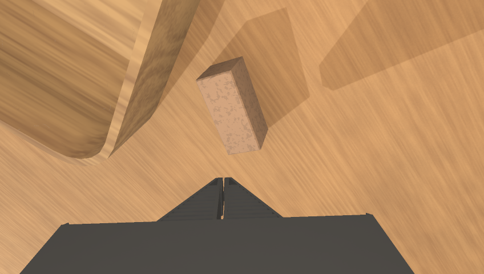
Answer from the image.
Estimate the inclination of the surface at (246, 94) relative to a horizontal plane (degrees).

90

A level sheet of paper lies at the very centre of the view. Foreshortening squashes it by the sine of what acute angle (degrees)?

55

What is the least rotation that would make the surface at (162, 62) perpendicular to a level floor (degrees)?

0

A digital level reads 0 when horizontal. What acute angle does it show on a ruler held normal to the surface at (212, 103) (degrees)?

90

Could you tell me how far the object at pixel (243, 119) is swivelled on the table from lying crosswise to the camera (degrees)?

70

